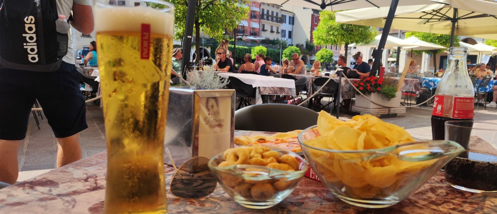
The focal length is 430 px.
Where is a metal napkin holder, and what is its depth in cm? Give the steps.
Position in the image: (199, 122)
Edges: (170, 164), (221, 89)
Size in the image = sqrt((221 - 170)**2 + (164 - 89)**2) = 91 px
Physical size ~ 12.8 cm
Distance = focal length * physical size / size in the image = 430 * 12.8 / 91 = 60.5 cm
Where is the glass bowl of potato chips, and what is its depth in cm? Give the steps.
Position in the image: (371, 159)
Edges: (302, 150), (463, 150)
Size in the image = 463 - 302 = 161 px
Physical size ~ 16.9 cm
Distance = focal length * physical size / size in the image = 430 * 16.9 / 161 = 45.1 cm
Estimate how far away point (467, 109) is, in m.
0.662
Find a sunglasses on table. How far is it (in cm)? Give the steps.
Position in the image: (192, 178)
Edges: (174, 172), (215, 187)
Size in the image = sqrt((215 - 174)**2 + (187 - 172)**2) = 44 px
Physical size ~ 5.4 cm
Distance = focal length * physical size / size in the image = 430 * 5.4 / 44 = 52.8 cm
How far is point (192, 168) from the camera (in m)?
0.576
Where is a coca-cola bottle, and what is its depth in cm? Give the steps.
Position in the image: (453, 93)
Edges: (442, 139), (463, 46)
Size in the image = sqrt((463 - 442)**2 + (139 - 46)**2) = 95 px
Physical size ~ 14.8 cm
Distance = focal length * physical size / size in the image = 430 * 14.8 / 95 = 67.0 cm
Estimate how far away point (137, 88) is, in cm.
41.8
